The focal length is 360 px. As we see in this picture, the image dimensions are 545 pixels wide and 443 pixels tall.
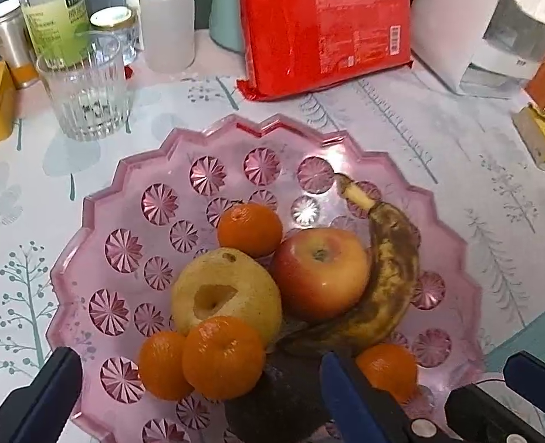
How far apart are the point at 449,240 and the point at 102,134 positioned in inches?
12.67

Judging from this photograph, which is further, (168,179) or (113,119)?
(113,119)

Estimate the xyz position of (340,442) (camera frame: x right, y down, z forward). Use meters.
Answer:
(0.049, 0.134, 0.192)

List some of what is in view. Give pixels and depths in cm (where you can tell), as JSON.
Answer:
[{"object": "clear bottle", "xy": [53, 7]}, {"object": "apple", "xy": [320, 271], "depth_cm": 22.3}, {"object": "yellow pear", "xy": [229, 289], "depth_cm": 20.2}, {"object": "white dispenser", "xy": [487, 7]}, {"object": "spotted banana", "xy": [381, 283], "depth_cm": 23.6}, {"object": "pink glass dish", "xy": [105, 307]}]

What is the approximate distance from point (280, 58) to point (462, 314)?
28.7 cm

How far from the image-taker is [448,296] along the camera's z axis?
23.6cm

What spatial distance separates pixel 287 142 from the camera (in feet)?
0.91

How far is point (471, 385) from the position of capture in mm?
108

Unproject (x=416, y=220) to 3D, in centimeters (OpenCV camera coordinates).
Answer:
(11.2, -0.3, 26.3)

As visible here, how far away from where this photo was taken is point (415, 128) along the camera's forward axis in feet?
1.39

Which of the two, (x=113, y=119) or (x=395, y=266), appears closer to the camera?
(x=395, y=266)

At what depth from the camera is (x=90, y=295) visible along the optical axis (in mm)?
188

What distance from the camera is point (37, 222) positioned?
26.2 centimetres

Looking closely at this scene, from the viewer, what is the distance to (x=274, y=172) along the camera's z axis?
11.15 inches

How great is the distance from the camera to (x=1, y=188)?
0.27 m

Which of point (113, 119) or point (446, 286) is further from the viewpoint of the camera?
point (113, 119)

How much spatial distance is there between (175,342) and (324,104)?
327mm

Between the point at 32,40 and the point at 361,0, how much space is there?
37.6 centimetres
